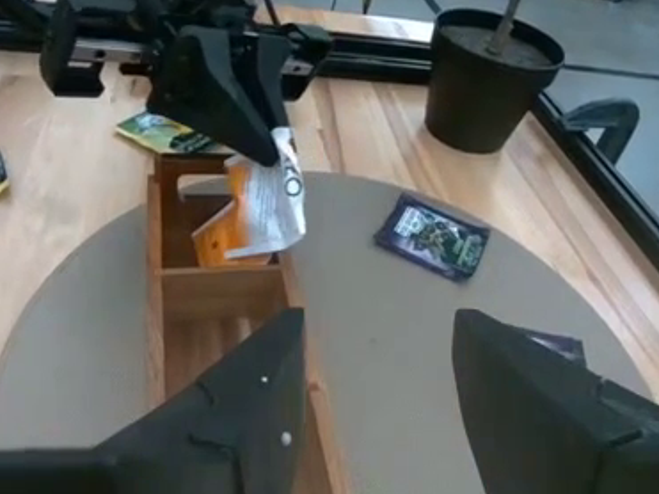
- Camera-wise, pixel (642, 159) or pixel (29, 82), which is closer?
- Should be pixel (29, 82).
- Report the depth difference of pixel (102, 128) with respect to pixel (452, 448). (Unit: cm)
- About 15.1 centimeters further away.
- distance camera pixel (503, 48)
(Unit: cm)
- That's 50.3 centimeters.
